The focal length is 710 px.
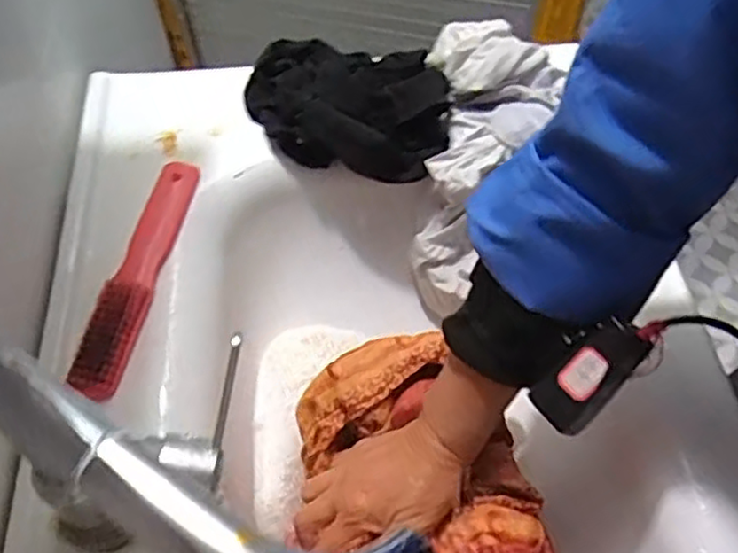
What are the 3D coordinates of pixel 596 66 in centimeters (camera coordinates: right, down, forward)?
(10.6, -9.9, 33.4)

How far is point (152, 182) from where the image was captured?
0.586 meters

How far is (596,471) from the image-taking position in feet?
1.673

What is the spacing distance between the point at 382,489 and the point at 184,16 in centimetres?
84.0

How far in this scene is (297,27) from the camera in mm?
1008

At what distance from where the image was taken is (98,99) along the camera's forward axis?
61.8 cm

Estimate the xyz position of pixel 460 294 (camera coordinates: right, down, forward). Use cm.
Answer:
(7.7, 1.5, 59.9)

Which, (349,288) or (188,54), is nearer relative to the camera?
(349,288)

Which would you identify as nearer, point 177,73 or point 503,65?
point 503,65

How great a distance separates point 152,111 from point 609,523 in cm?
49.5

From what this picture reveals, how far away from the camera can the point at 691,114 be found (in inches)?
11.98

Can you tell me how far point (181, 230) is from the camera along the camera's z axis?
55.4cm

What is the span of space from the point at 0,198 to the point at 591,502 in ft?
1.756

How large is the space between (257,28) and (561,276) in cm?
78.1

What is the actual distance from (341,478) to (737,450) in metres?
0.252

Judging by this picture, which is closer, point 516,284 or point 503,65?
point 516,284

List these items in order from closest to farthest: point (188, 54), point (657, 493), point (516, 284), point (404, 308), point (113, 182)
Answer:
point (516, 284)
point (657, 493)
point (113, 182)
point (404, 308)
point (188, 54)

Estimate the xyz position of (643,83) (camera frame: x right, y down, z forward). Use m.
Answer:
(0.120, -0.085, 0.313)

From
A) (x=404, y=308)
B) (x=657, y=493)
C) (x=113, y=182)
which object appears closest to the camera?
(x=657, y=493)

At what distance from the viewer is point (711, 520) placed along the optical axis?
443 millimetres

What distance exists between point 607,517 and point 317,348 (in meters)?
0.265

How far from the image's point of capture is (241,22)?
1.024 meters

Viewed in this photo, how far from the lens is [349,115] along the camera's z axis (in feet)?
1.814
